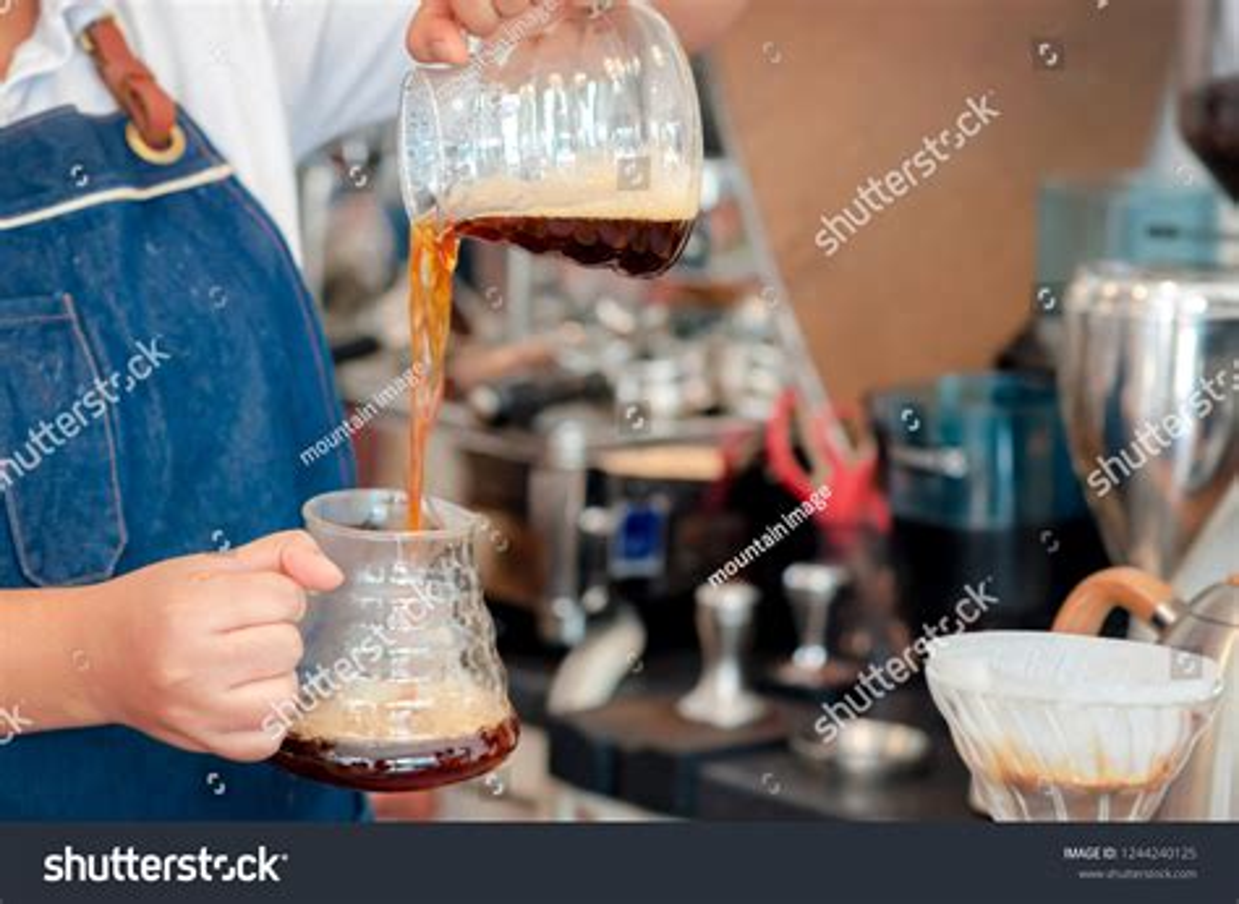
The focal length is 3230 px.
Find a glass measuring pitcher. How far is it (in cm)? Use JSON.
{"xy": [398, 654], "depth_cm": 121.2}
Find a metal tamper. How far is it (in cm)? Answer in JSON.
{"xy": [725, 659], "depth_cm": 214.5}
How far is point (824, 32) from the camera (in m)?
2.141
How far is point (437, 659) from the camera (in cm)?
122.2
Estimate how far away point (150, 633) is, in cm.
117.0
